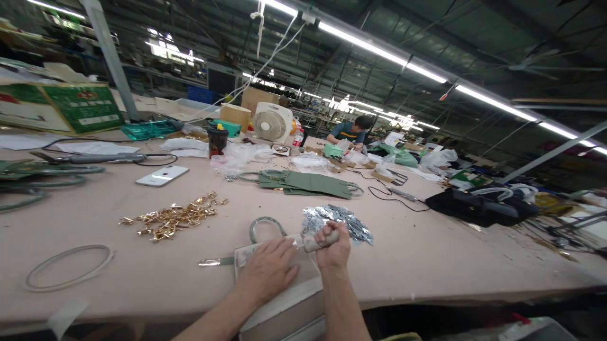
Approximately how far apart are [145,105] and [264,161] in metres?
1.037

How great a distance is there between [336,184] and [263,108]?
0.883 m

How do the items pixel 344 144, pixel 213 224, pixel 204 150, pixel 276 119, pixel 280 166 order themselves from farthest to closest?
1. pixel 344 144
2. pixel 276 119
3. pixel 280 166
4. pixel 204 150
5. pixel 213 224

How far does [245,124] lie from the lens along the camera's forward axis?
3.954ft

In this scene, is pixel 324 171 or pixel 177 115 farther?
pixel 177 115

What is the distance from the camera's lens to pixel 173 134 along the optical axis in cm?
84.8

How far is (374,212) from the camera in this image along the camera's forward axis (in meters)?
0.696

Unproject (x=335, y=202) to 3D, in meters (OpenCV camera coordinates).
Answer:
(0.134, 0.204, 0.682)

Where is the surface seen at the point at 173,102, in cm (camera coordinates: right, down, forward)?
(-110.4, -73.7, 122.2)

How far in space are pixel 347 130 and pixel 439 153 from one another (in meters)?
1.398

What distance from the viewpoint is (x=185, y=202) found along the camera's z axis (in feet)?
1.507

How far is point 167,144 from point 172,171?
0.775 ft

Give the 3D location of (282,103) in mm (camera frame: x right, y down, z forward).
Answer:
(-723, -2656, 4457)

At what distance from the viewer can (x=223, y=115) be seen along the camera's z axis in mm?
1097

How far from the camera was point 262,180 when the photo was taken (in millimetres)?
660

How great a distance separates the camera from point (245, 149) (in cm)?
80.3

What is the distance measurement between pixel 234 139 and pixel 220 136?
1.267 feet

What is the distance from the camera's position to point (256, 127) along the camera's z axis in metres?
1.164

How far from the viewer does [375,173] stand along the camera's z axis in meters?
1.184

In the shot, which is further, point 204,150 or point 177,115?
point 177,115

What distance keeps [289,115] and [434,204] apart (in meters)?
1.290

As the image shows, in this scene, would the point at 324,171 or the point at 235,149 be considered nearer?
the point at 235,149

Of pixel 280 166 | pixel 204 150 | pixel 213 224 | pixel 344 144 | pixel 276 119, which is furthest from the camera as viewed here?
pixel 344 144
